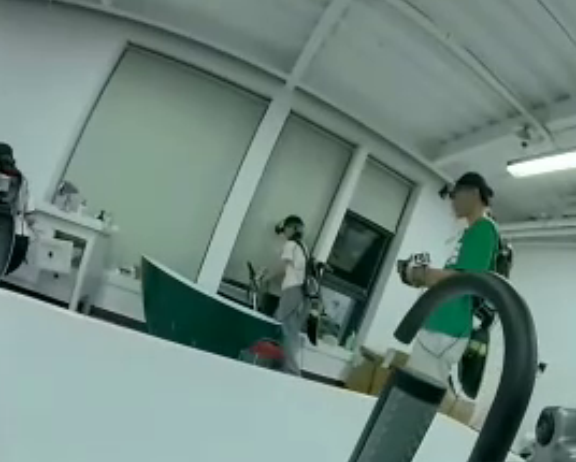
Which is farther away in this picture, the spot at pixel [486, 119] or the spot at pixel [304, 400]?
Answer:
spot at pixel [486, 119]
Which is farther away in this picture, the spot at pixel [482, 127] or the spot at pixel [512, 56]?
Answer:
spot at pixel [482, 127]
Which is farther away in this picture, the spot at pixel [329, 306] or the spot at pixel [41, 215]?
Answer:
spot at pixel [329, 306]
